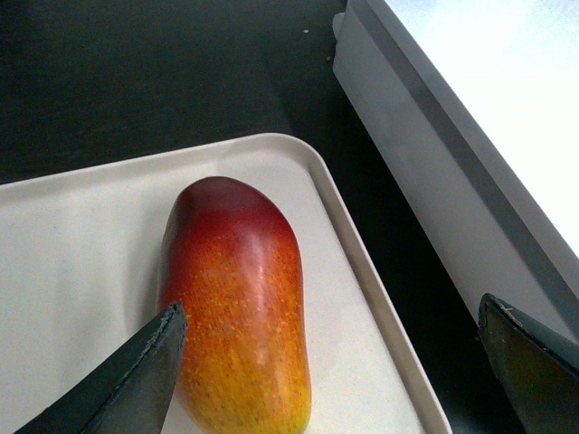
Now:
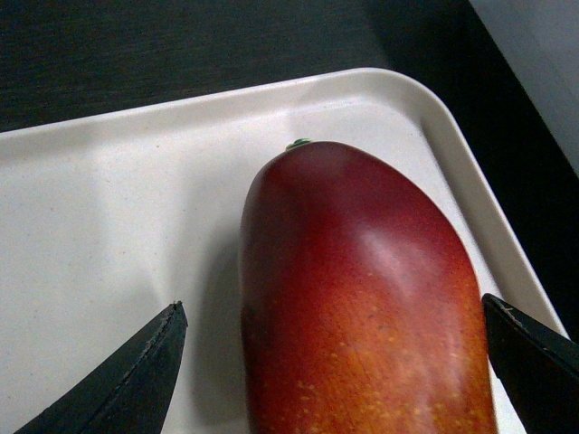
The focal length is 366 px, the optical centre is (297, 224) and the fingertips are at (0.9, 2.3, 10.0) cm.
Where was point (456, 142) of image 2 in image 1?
[326, 178]
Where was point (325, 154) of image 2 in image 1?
[213, 180]
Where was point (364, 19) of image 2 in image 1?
[276, 100]
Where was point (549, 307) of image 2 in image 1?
[378, 280]
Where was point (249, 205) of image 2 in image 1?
[171, 214]
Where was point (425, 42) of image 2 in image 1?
[317, 115]
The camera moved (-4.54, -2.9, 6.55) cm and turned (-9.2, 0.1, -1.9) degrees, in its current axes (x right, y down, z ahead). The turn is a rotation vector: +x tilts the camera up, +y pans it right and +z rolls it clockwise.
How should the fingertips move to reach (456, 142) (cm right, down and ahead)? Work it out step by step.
Match in image 1: (326, 178)
Lens distortion: small
With the camera's turn undone = (326, 178) rotated by (9.2, -0.1, 1.9) degrees = (329, 118)
Shift in x = 329 − 456 = -127 px
Pixels from centre = 329 − 297 = 32 px
Depth = (focal length × move right − pixels from centre × move ahead) / shift = (366 × (-4.54) − 32 × 6.55) / (-127) = (-1661.64 − 209.6) / (-127) = -1871.24 / (-127) = 14.7 cm
Right of the camera = (x − centre x) × depth / focal length = (456 − 297) × 14.7 / 366 = 6.4 cm
Down from the camera = (y − centre y) × depth / focal length = (142 − 224) × 14.7 / 366 = -3.3 cm
From the fingertips = (right, down, depth) − fingertips = (6.4, -3.3, 14.7) − (0.9, 2.3, 10.0) = (5.5, -5.6, 4.7) cm
Would the fingertips close on that exact spot? no
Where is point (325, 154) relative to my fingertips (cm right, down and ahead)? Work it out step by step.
Match in image 1: (213, 180)
Lens distortion: small
With the camera's turn undone = (213, 180) rotated by (9.2, -0.1, 1.9) degrees = (212, 116)
Shift in x = 212 − 325 = -113 px
Pixels from centre = 212 − 297 = -85 px
Depth = (focal length × move right − pixels from centre × move ahead) / shift = (366 × (-4.54) − (-85) × 6.55) / (-113) = (-1661.64 − (-556.75)) / (-113) = -1104.89 / (-113) = 9.8 cm
Right of the camera = (x − centre x) × depth / focal length = (325 − 297) × 9.8 / 366 = 0.7 cm
Down from the camera = (y − centre y) × depth / focal length = (154 − 224) × 9.8 / 366 = -1.9 cm
From the fingertips = (right, down, depth) − fingertips = (0.7, -1.9, 9.8) − (0.9, 2.3, 10.0) = (-0.2, -4.2, -0.2) cm
Would the fingertips close on that exact spot? no
